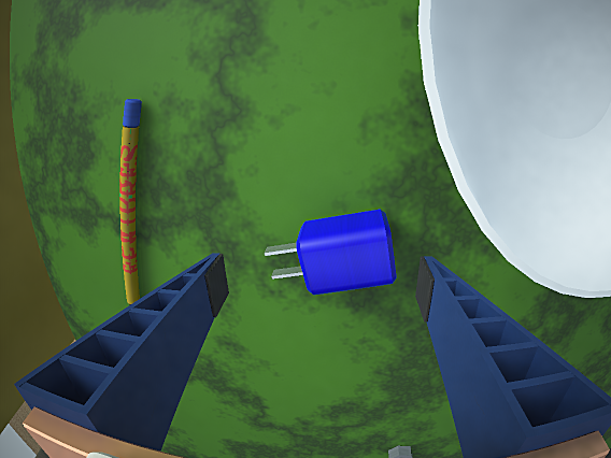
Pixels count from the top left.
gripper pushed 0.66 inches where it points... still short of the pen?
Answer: yes
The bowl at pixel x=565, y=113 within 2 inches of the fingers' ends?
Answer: no
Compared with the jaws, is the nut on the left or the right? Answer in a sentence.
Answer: To bring the tool in line with the nut, nudge it right.
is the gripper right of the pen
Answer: yes
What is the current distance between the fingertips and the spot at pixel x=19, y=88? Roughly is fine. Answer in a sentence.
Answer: The spot at pixel x=19, y=88 sits 9 inches from the gripper's fingertips.
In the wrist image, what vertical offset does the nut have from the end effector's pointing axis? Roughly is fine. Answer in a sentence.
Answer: On the wrist cam picture, the nut is away from where the fingers aim, vertically, by 8 inches down.
